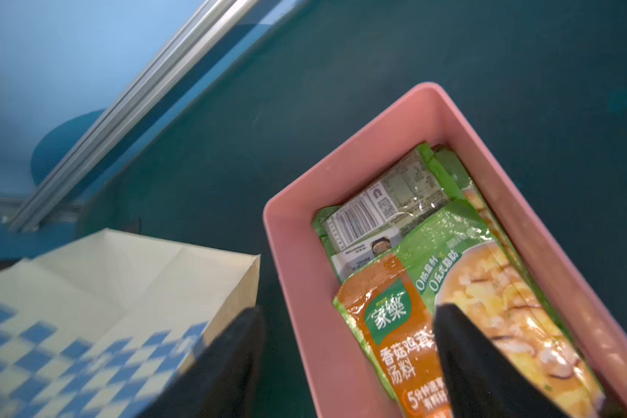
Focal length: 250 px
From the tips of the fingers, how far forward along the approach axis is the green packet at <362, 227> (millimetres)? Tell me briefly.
Roughly 119 millimetres.
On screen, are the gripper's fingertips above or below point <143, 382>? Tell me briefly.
In the image, the gripper's fingertips are above point <143, 382>.
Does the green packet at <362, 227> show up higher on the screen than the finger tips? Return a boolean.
True.
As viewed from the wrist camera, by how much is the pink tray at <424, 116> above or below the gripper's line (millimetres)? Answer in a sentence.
You need 48 millimetres up.
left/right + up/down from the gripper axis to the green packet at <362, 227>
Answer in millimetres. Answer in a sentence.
The gripper should go 11 millimetres to the right and 38 millimetres down.
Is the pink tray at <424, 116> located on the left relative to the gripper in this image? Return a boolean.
false
